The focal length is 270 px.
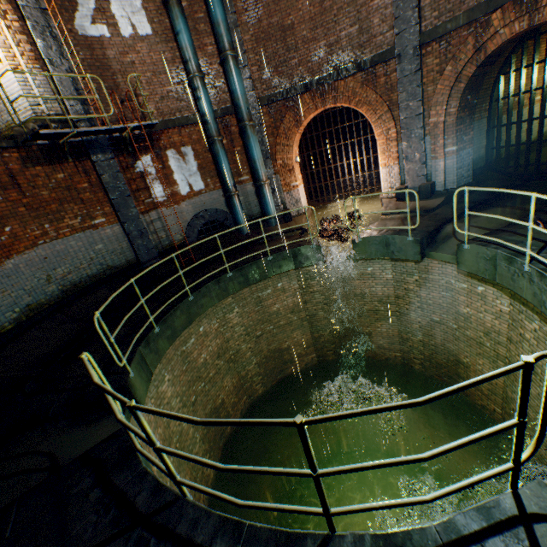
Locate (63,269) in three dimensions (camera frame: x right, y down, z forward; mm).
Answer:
(-5994, -110, 7812)

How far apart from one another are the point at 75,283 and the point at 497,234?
11094 mm

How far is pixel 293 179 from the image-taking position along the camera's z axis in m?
11.4

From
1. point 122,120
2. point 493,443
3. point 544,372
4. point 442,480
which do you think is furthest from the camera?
point 442,480

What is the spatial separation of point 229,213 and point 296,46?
6268 millimetres

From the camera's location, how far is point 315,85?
32.1ft

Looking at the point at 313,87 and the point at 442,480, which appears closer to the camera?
the point at 313,87

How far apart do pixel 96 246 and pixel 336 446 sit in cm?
1309

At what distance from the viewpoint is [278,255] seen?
8.88 m

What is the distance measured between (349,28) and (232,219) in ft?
24.6

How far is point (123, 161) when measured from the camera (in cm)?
915

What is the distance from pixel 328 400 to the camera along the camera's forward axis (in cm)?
1178

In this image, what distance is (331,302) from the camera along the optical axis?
32.3 ft

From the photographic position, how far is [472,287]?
21.8ft

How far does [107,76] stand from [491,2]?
1072cm

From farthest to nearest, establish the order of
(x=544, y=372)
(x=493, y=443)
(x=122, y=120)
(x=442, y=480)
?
(x=442, y=480)
(x=122, y=120)
(x=493, y=443)
(x=544, y=372)

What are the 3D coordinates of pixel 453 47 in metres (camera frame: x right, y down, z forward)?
(5.04, -6.33, 7.66)

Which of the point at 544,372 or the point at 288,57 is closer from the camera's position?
the point at 544,372

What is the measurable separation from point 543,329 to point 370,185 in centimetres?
1314

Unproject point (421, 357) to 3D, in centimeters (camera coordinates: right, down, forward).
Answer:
(491, 279, 906)

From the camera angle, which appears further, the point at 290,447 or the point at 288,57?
the point at 290,447

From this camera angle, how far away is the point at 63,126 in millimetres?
7738

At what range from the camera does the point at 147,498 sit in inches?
107
